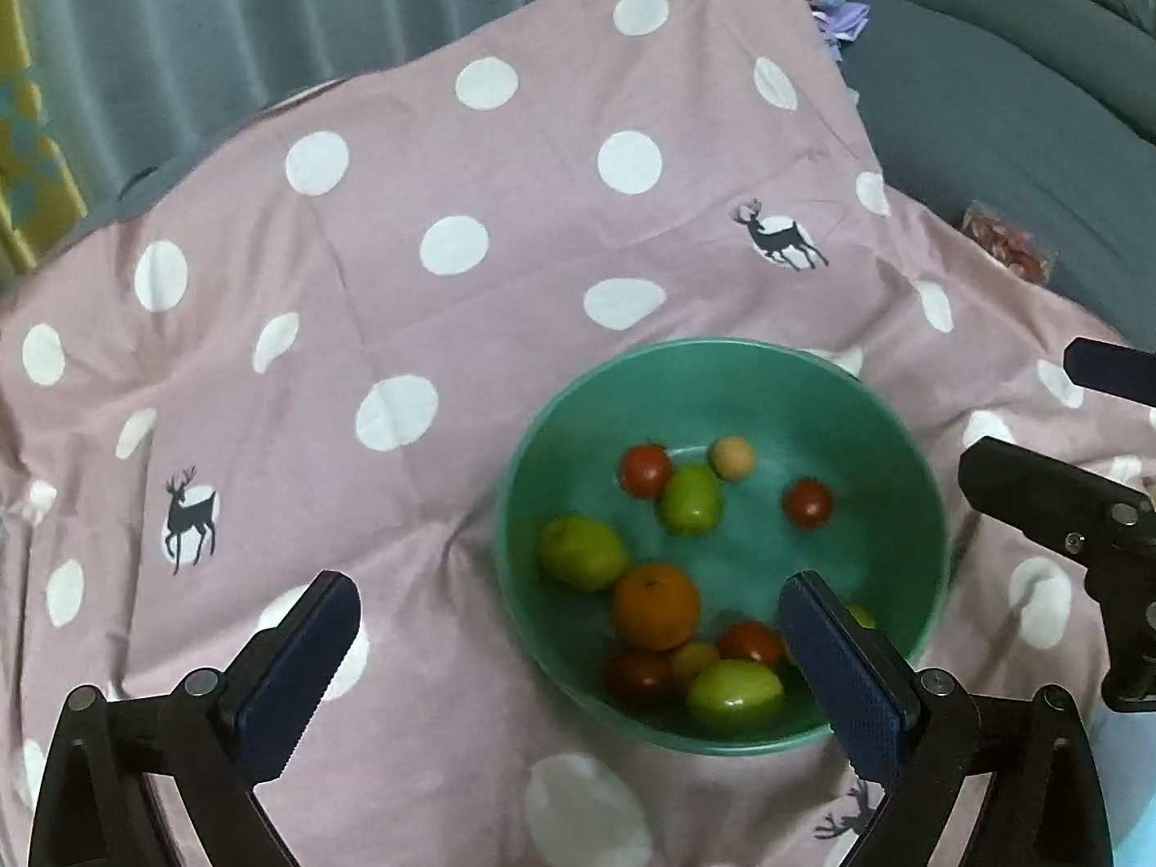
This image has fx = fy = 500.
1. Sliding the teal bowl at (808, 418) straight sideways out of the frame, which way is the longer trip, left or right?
left
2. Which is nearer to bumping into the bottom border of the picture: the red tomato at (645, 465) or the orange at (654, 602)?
the orange
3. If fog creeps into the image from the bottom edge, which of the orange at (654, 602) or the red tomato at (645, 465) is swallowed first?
the orange
